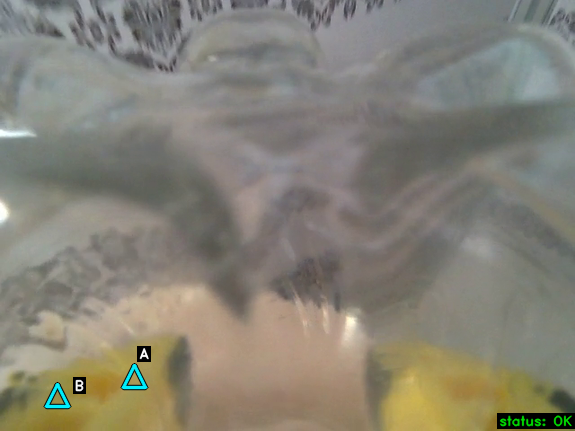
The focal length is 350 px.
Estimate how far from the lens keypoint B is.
0.061 metres
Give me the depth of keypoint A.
0.071 metres
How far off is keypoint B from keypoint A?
0.014 metres
